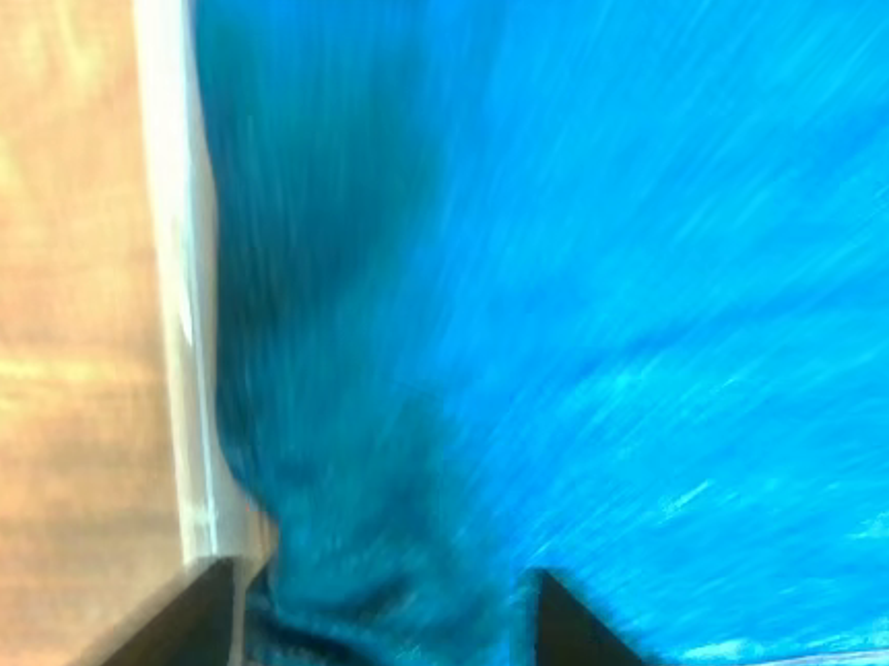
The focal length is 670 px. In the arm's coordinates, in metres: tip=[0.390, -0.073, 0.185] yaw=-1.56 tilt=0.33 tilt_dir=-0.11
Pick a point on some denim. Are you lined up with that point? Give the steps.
Denim: at (648, 293)
Spot straight below the gripper: (366, 470)
Gap right in the picture ≈ 0.071 m
Gap up in the picture ≈ 0.040 m
Picture right, in the arm's axes = (cos(yaw), sin(yaw)) = (cos(-1.56), sin(-1.56)) = (0.011, -1.000)
Picture up, in the arm's axes = (-sin(yaw), cos(yaw)) = (1.000, 0.011)
Move = gap right × picture right + gap up × picture up = 0.071 × (0.011, -1.000) + 0.040 × (1.000, 0.011) = (0.041, -0.071) m
New position = tip + move = (0.390, -0.073) + (0.041, -0.071) = (0.431, -0.144) m
Length of the move = √(0.041² + (-0.071)²) = 0.082 m
Lined up (within 0.02 m)? 0.082 ≥ 0.02, so no
